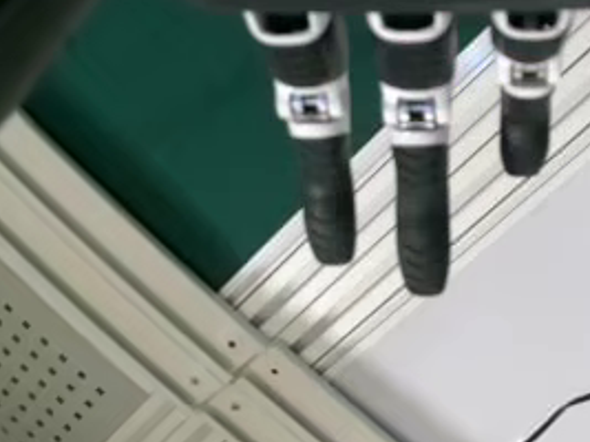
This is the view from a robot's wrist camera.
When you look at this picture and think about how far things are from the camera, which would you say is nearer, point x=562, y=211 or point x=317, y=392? Point x=562, y=211.
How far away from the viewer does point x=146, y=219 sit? Around 64.0 cm.
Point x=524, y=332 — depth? Around 59.4 cm.
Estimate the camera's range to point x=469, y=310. Around 60.0 cm.
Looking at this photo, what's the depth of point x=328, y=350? Around 64.3 cm.
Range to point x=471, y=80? Around 52.8 cm.
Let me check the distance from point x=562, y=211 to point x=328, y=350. Around 21.3 cm.
